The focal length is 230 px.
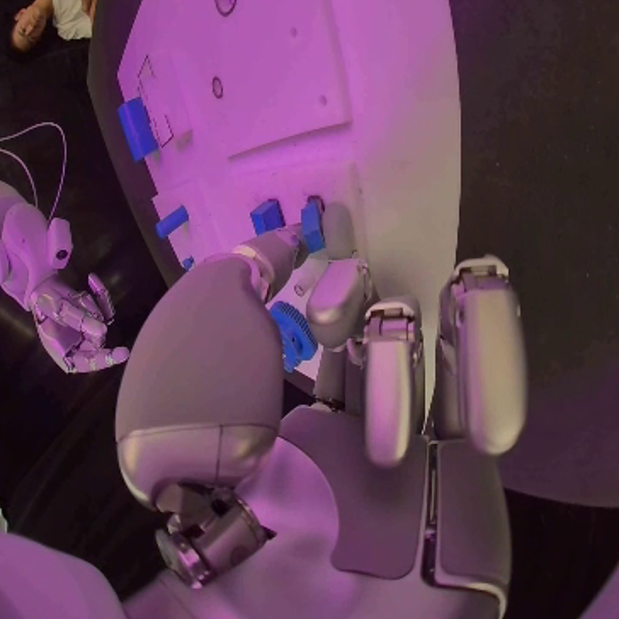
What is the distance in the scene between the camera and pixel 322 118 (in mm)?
100

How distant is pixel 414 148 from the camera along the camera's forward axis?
9.1 cm

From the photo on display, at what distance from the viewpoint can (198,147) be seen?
0.586 ft

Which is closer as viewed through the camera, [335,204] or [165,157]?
[335,204]

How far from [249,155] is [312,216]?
0.230ft

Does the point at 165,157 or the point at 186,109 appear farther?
the point at 165,157

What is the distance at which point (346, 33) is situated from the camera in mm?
74

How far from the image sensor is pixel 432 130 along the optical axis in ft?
0.27

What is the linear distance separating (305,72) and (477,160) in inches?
3.49

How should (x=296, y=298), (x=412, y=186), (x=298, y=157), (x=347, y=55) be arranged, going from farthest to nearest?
(x=296, y=298) > (x=298, y=157) > (x=412, y=186) > (x=347, y=55)

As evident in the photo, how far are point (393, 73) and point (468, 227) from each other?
69mm

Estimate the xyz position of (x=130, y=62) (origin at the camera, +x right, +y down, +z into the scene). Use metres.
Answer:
(-0.222, -0.233, 0.162)

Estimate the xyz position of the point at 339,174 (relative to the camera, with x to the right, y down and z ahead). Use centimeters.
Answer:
(1.6, -5.8, 11.5)

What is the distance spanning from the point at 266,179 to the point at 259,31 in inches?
3.02

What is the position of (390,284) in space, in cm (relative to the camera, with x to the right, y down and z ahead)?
(5.2, -1.2, 14.5)

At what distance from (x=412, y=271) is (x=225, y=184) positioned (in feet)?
0.53

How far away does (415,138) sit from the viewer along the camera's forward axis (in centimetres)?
8.8

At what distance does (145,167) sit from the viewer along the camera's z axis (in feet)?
0.95

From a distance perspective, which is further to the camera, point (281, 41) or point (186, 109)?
point (186, 109)

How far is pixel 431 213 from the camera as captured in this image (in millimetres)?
105

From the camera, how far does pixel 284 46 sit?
85 mm

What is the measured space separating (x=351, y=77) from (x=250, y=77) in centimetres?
6.1

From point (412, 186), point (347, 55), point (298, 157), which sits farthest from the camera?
point (298, 157)
